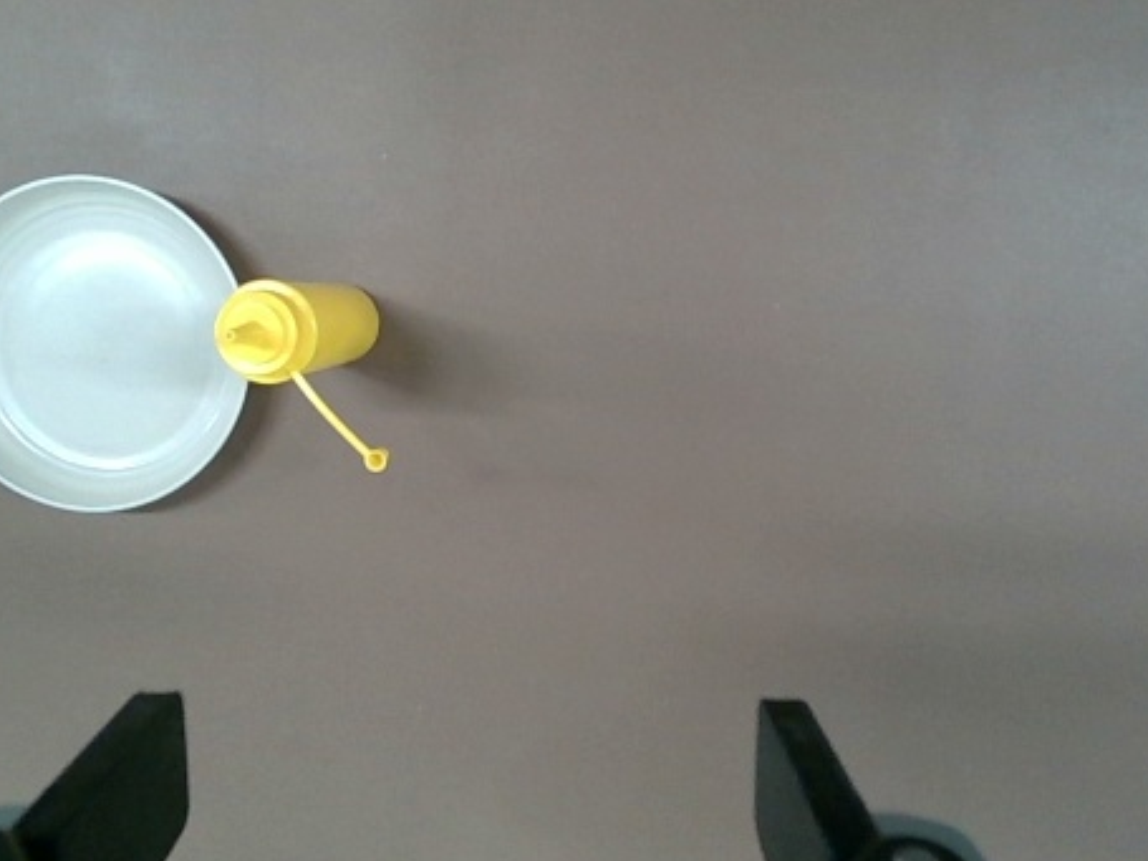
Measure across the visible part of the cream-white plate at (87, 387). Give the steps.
True size: about 19.6 cm
Opposite edges: (62, 179), (102, 510)
Size in the image = sqrt((102 - 62)^2 + (510 - 179)^2) = 333 px
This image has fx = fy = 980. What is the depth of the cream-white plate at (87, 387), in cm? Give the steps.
Depth = focal length * true size / size in the image = 980 * 19.6 / 333 = 57.7 cm
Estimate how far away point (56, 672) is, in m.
0.616
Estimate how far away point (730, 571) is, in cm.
58.5
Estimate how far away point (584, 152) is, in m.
0.567
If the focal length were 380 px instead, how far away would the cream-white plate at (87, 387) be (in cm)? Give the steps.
Depth = focal length * true size / size in the image = 380 * 19.6 / 333 = 22.4 cm
